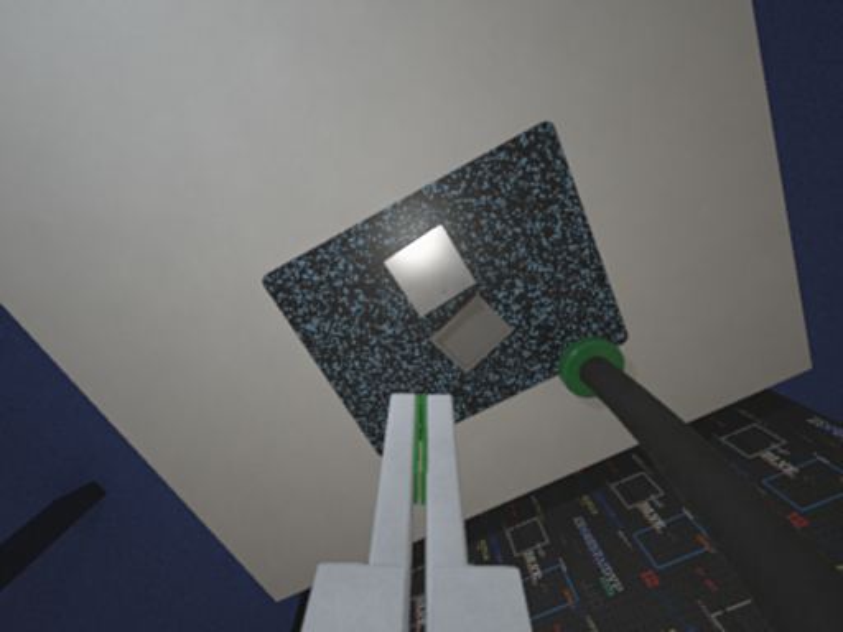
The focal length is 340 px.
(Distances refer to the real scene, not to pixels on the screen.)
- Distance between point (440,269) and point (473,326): 10 centimeters
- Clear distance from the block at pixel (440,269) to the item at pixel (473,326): 2 centimeters
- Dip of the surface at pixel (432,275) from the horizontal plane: 0°
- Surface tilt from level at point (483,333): 1°
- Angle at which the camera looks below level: 73°
